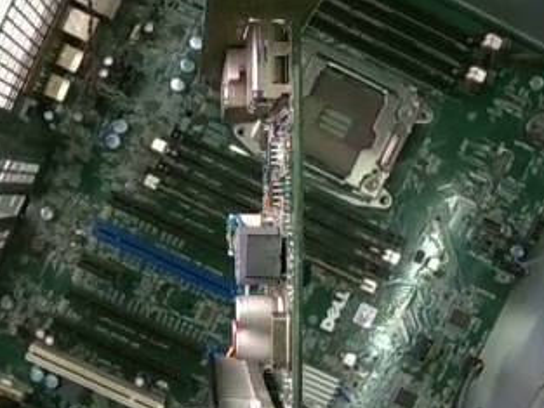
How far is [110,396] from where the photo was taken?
15.13 inches

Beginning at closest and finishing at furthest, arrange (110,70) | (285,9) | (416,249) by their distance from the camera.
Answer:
(285,9), (110,70), (416,249)

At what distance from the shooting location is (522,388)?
0.442m

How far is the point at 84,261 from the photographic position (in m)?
0.391

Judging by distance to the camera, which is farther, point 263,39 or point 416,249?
point 416,249

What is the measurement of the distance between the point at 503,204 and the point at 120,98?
0.774 feet

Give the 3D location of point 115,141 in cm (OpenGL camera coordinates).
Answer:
(-9.0, 3.6, -39.0)

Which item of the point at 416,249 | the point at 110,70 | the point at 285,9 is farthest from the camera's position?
the point at 416,249

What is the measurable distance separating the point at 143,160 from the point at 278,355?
282 mm

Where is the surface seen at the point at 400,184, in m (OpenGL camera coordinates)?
(0.075, 0.011, -0.417)

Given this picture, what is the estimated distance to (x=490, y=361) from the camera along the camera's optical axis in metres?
0.432

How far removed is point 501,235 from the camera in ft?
1.372

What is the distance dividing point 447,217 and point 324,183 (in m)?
0.078

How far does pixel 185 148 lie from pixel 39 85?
89 millimetres

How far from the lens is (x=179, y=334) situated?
400 millimetres

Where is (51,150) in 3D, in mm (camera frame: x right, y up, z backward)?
(-129, 31, -392)

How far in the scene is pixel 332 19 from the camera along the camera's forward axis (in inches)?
16.09

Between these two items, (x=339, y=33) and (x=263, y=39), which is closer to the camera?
(x=263, y=39)

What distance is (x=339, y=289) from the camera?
414 mm

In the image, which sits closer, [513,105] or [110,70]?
[110,70]

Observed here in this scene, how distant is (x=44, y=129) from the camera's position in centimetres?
38.9

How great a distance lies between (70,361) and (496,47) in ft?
0.990

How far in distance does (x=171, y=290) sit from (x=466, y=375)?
7.27 inches
